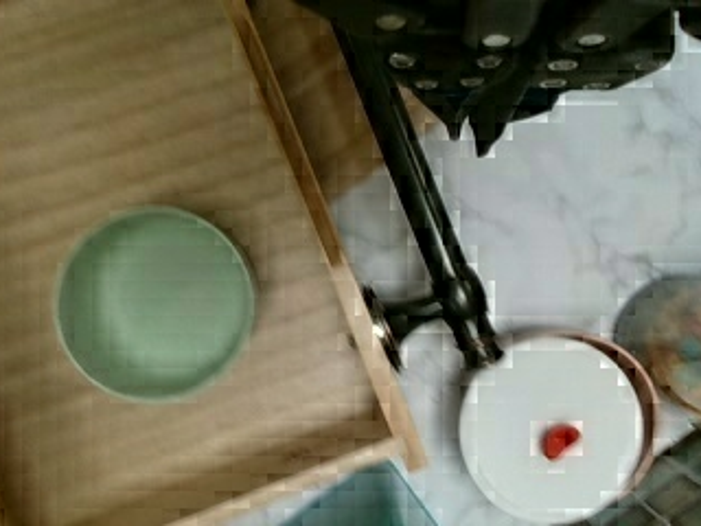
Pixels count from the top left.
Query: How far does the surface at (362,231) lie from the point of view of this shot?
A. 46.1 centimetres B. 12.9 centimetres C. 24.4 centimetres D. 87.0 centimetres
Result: A. 46.1 centimetres
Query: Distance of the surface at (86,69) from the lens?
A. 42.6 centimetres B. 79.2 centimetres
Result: A. 42.6 centimetres
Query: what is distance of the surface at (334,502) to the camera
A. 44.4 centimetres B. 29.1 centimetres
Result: A. 44.4 centimetres
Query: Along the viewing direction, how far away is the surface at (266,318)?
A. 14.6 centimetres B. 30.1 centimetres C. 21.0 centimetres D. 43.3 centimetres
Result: D. 43.3 centimetres
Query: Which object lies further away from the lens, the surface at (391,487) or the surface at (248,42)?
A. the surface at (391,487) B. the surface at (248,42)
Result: A. the surface at (391,487)
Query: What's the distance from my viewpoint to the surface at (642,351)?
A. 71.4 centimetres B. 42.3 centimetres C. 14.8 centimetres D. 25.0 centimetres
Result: B. 42.3 centimetres
